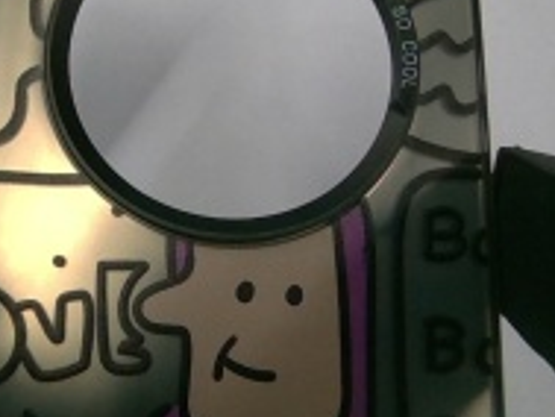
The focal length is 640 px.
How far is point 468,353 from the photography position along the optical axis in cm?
9.0

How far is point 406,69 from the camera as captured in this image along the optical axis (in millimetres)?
94

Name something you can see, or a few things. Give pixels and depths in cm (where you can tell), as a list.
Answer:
- phone case (221, 306): 8.4 cm
- shiny black ring (230, 66)

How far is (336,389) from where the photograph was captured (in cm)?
8.6

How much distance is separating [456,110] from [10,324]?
0.221 feet

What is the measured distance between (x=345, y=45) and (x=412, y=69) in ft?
0.223

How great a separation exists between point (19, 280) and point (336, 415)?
0.044 metres

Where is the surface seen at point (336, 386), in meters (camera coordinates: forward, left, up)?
(0.086, -0.007, -0.023)

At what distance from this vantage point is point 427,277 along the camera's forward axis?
0.293ft

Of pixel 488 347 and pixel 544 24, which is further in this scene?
pixel 544 24

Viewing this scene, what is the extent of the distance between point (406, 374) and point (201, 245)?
31 millimetres

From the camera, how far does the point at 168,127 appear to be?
137 mm

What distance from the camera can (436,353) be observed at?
8.9cm

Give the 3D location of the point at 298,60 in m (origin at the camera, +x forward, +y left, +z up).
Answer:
(0.153, -0.004, 0.035)

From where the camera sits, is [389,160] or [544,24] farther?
[544,24]

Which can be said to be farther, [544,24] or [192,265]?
[544,24]

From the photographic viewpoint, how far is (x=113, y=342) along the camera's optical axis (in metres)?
0.081

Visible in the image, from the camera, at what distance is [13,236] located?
0.080m
